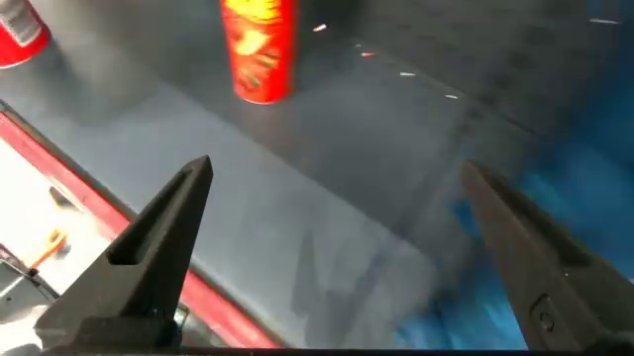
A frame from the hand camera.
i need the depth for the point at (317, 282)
~28.3 cm
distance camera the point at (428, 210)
~32.7 cm
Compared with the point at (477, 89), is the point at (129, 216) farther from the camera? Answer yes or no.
no
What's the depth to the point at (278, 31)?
~30.5 cm
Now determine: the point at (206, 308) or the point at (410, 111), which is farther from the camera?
the point at (410, 111)
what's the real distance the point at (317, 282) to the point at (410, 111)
~22.9 cm
